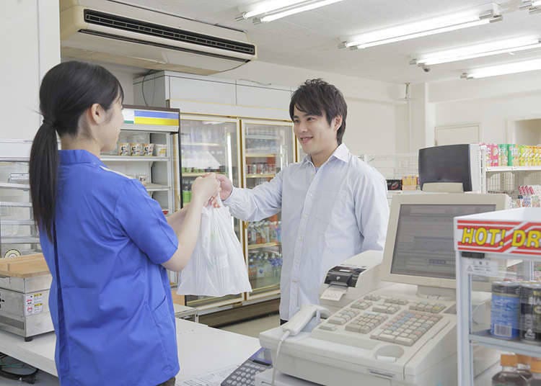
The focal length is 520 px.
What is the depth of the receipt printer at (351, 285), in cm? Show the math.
Endpoints: (320, 297), (381, 263)
Physical size: about 19.0 cm
Size in pixels = sqrt((381 - 320)^2 + (297 - 263)^2) = 70 px
Distance = focal length * physical size / size in pixels = 520 * 19.0 / 70 = 141.1 cm
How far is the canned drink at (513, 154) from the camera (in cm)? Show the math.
Endpoints: (512, 144), (512, 166)
Physical size: about 22.9 cm
Size in pixels = 166 - 144 = 22 px
Distance = focal length * physical size / size in pixels = 520 * 22.9 / 22 = 541.3 cm
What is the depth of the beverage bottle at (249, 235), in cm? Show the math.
Endpoints: (249, 223), (249, 244)
Physical size: about 25.1 cm
Size in pixels = 244 - 223 = 21 px
Distance = focal length * physical size / size in pixels = 520 * 25.1 / 21 = 621.5 cm
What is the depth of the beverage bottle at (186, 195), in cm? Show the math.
Endpoints: (187, 183), (186, 204)
Physical size: about 21.5 cm
Size in pixels = sqrt((187 - 186)^2 + (204 - 183)^2) = 21 px
Distance = focal length * physical size / size in pixels = 520 * 21.5 / 21 = 532.4 cm
